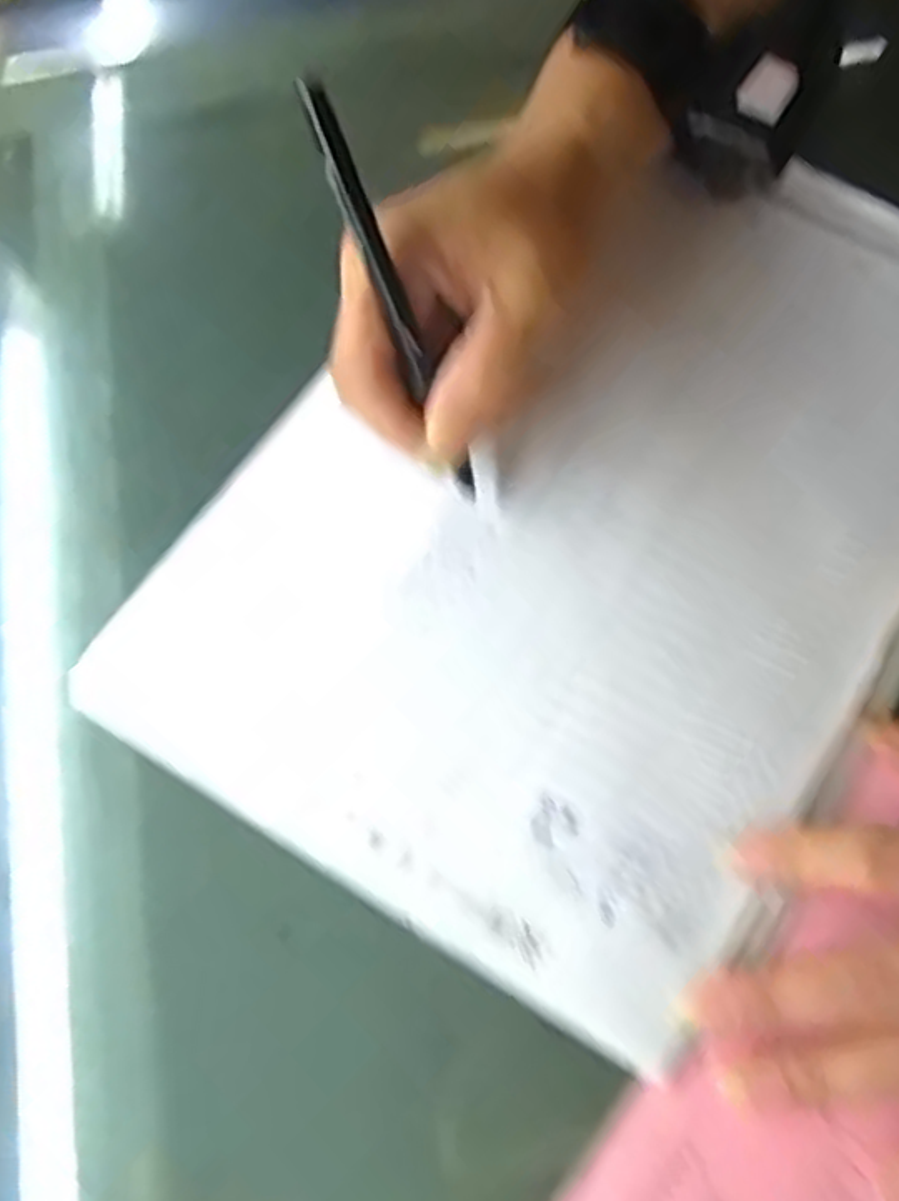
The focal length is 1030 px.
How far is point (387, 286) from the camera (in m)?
0.306
